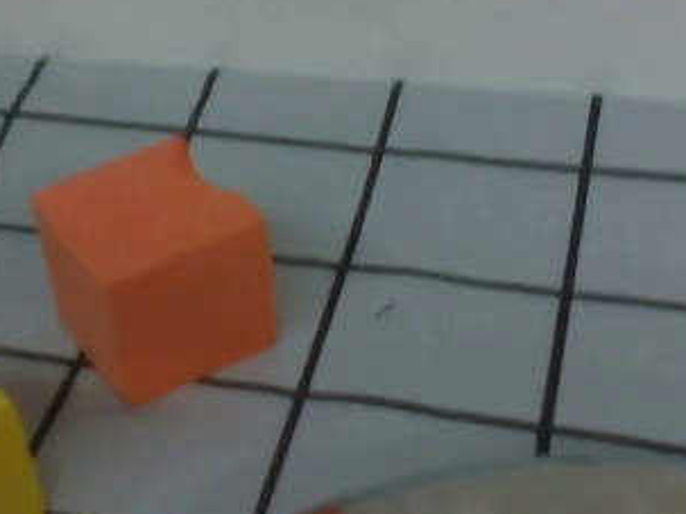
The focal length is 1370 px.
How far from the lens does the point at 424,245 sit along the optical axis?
31.3 centimetres

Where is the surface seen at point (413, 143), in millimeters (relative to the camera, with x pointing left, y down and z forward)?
(-17, -28, 344)

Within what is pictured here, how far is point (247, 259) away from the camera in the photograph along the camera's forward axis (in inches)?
10.73

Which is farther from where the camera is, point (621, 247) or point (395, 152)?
point (395, 152)

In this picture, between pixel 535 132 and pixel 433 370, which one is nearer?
pixel 433 370

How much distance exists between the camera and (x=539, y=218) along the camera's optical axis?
0.319 m

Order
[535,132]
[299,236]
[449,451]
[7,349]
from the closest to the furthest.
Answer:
[449,451] → [7,349] → [299,236] → [535,132]

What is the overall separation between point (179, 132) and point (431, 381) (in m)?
0.110

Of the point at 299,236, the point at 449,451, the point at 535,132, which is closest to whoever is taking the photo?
the point at 449,451

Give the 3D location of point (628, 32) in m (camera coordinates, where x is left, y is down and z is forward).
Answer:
(-0.069, -0.055, 0.344)

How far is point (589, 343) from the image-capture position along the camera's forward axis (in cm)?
28.8

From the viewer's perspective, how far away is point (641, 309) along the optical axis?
295 millimetres

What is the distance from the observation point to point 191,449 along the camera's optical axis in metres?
0.267

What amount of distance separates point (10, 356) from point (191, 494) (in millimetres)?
57

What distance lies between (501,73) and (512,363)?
100 mm

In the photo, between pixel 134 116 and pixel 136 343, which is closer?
pixel 136 343

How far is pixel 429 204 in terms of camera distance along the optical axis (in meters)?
0.325

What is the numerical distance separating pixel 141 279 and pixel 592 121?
13.8cm

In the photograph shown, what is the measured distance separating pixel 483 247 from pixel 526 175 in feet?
0.095

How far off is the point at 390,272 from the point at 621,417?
6.2cm

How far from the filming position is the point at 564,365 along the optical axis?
0.929ft

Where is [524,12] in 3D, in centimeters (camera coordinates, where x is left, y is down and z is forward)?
(-4.4, -6.0, 34.5)

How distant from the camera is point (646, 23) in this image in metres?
0.341
